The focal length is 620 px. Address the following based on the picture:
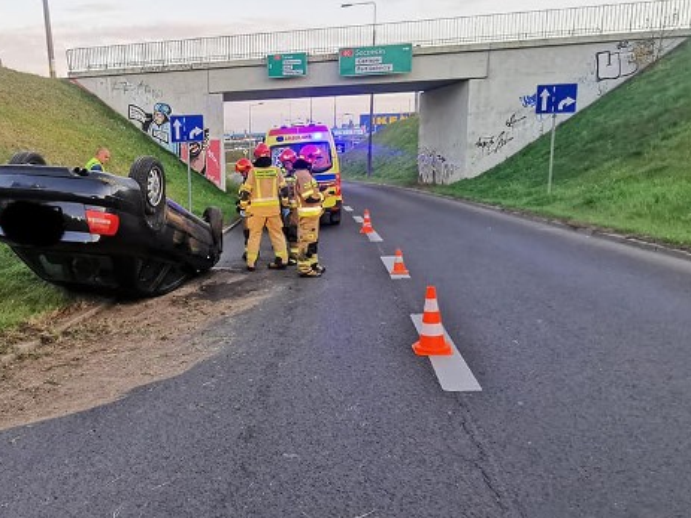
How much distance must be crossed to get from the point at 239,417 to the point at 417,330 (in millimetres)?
2354

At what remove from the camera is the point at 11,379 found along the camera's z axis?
428cm

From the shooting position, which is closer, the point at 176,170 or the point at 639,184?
the point at 639,184

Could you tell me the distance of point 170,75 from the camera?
27181 mm

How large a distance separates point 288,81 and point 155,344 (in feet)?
77.4

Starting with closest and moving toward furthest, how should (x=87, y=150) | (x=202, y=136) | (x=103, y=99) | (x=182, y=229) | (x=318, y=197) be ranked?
(x=182, y=229) → (x=318, y=197) → (x=202, y=136) → (x=87, y=150) → (x=103, y=99)

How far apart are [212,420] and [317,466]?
82cm

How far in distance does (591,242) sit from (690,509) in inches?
364

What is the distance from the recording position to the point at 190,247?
714cm

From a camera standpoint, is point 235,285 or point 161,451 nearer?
point 161,451

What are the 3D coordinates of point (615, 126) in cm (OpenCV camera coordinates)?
(934, -472, 2393)

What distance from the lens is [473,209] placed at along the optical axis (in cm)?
1899

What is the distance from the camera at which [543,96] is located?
18.4 metres

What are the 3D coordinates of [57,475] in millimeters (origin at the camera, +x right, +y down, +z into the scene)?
(-1459, 1103, 2923)

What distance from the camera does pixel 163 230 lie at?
6.20 meters

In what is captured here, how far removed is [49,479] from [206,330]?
9.24 feet

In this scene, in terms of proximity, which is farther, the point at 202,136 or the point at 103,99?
the point at 103,99

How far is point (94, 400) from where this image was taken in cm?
391

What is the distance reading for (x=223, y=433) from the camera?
345cm

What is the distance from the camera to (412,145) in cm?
5166

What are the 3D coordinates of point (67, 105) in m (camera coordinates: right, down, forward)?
(-11.69, -6.52, 24.36)

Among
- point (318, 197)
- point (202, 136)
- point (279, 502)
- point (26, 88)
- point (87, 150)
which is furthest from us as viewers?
point (26, 88)

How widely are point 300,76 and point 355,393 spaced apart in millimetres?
24626
